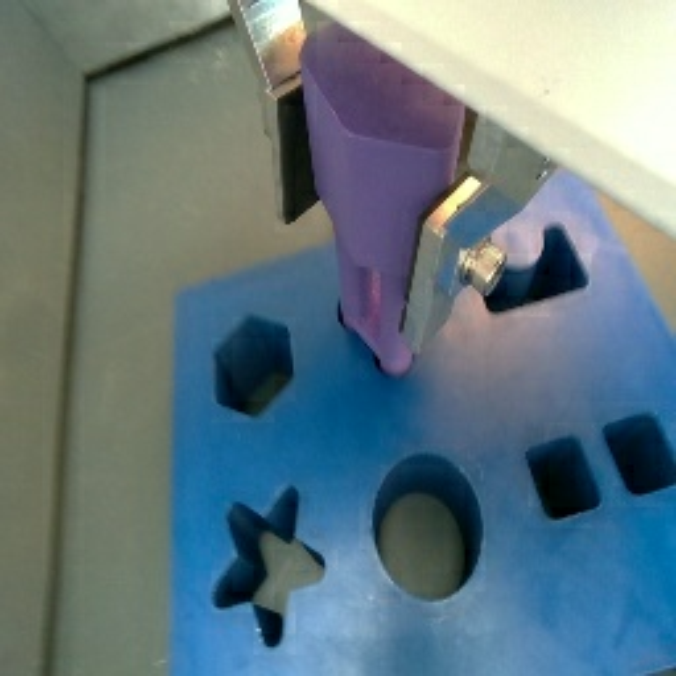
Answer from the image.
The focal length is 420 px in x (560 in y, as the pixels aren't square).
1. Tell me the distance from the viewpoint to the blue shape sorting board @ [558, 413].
Estimated at 17.5 cm.
